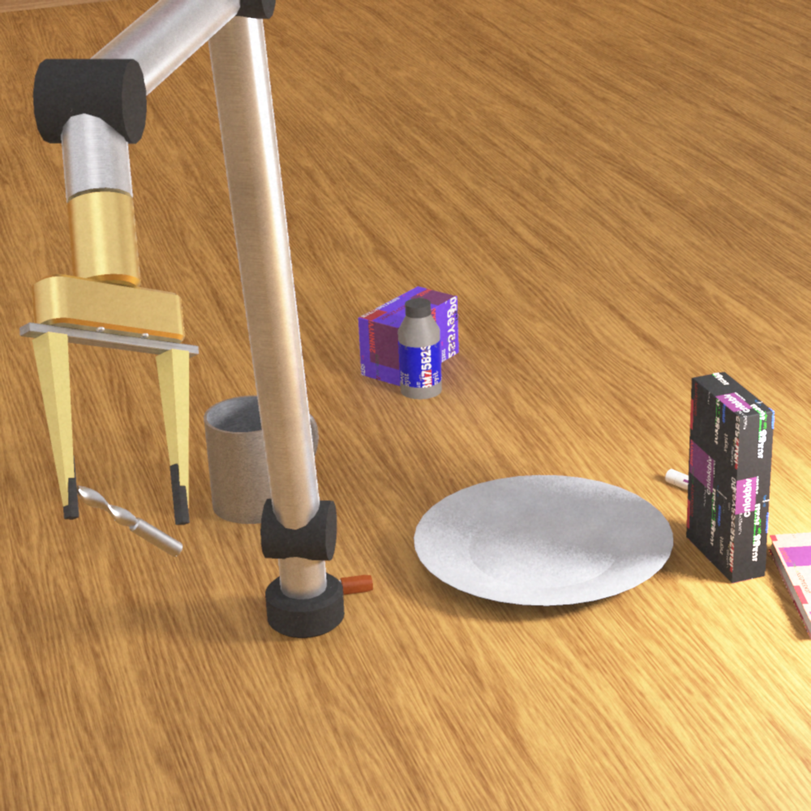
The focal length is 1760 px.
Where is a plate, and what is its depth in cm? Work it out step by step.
Location: (543, 540)
Endpoints: (414, 540), (672, 540)
Size in the image = 672 - 414 = 258 px
Actual size ≈ 25.2 cm
Distance from the camera = focal length × actual size / size in the image = 1760 × 25.2 / 258 = 171.9 cm
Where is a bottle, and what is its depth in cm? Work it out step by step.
Location: (419, 351)
Endpoints: (417, 298), (421, 398)
Size in the image = √((421 - 417)² + (398 - 298)²) = 100 px
Actual size ≈ 11.8 cm
Distance from the camera = focal length × actual size / size in the image = 1760 × 11.8 / 100 = 207.7 cm
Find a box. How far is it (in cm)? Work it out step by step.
Location: (729, 475)
Endpoints: (726, 577), (733, 379)
Size in the image = √((733 - 726)² + (577 - 379)²) = 198 px
Actual size ≈ 19.0 cm
Distance from the camera = focal length × actual size / size in the image = 1760 × 19.0 / 198 = 168.9 cm
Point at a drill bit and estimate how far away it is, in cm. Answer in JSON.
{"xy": [131, 521], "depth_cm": 108.7}
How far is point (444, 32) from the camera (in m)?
3.647
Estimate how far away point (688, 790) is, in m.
1.393
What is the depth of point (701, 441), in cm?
167.4
